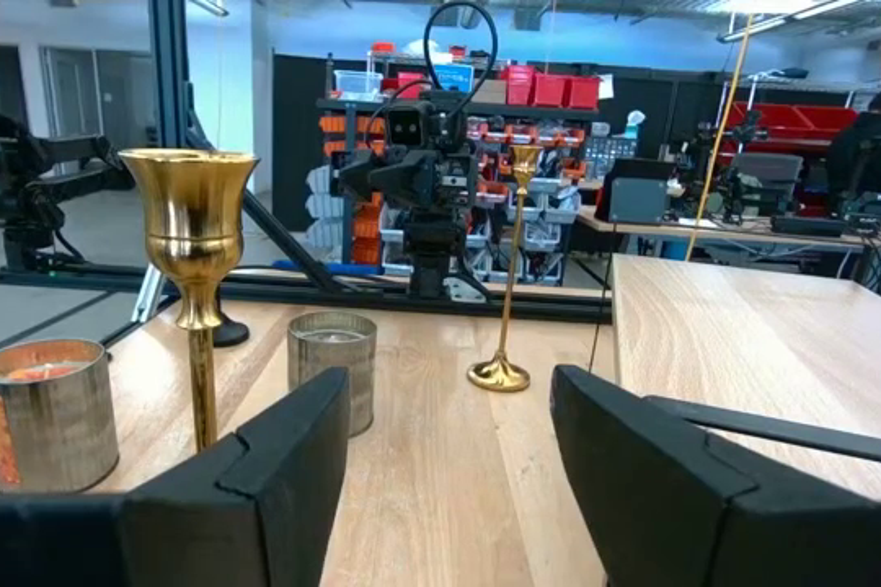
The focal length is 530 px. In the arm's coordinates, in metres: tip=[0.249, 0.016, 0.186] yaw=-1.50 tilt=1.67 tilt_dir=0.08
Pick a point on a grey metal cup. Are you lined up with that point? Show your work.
Grey metal cup: pixel (49, 429)
Going straight down, the gripper lands: below the picture
Error right in the picture ≈ -0.233 m
Error up in the picture ≈ 0.209 m
Picture right, in the arm's axes = (cos(yaw), sin(yaw)) = (cos(-1.50), sin(-1.50)) = (0.071, -0.997)
Picture up, in the arm's axes = (-sin(yaw), cos(yaw)) = (0.997, 0.071)
Move = error right × picture right + error up × picture up = -0.233 × (0.071, -0.997) + 0.209 × (0.997, 0.071) = (0.192, 0.247) m
New position = tip + move = (0.249, 0.016) + (0.192, 0.247) = (0.441, 0.263) m
Length of the move = √(0.192² + 0.247²) = 0.313 m
Lined up (within 0.02 m)? 0.313 ≥ 0.02, so no
